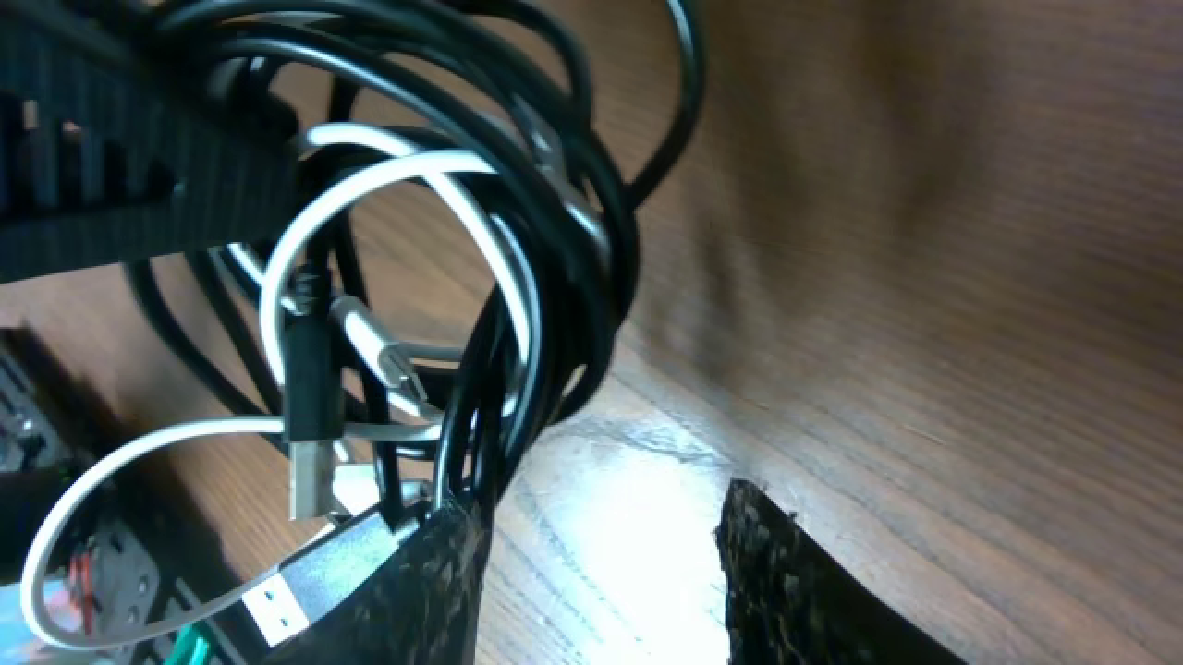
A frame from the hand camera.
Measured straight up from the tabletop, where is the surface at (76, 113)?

Its height is 17.4 cm.

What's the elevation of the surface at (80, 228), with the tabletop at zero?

Its height is 16.9 cm.

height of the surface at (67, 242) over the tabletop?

Its height is 17.0 cm.

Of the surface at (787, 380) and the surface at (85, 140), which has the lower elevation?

The surface at (787, 380) is lower.

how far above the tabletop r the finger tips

I'd estimate 12.1 cm.

